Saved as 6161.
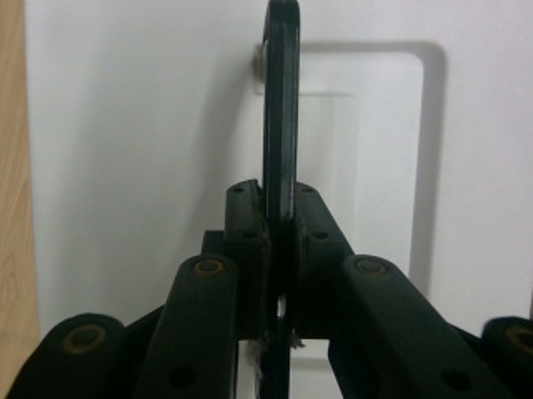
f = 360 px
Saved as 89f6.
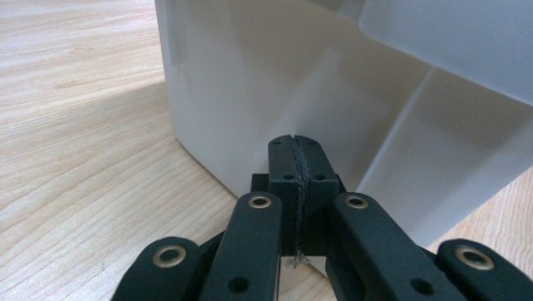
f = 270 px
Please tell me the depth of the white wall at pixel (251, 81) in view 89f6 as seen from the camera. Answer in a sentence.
The range from the camera to the white wall at pixel (251, 81) in view 89f6 is 4.1 inches.
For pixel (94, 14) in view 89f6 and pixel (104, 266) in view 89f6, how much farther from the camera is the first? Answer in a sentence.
Relative to the camera, pixel (94, 14) in view 89f6 is deeper than pixel (104, 266) in view 89f6 by 8.2 inches.
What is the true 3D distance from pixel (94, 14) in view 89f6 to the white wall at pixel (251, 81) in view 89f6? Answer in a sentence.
The estimated distance from the white wall at pixel (251, 81) in view 89f6 to pixel (94, 14) in view 89f6 is 13.4 inches.
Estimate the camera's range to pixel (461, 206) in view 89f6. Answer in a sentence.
As far as I can tell, pixel (461, 206) in view 89f6 is 2.9 inches from the camera.
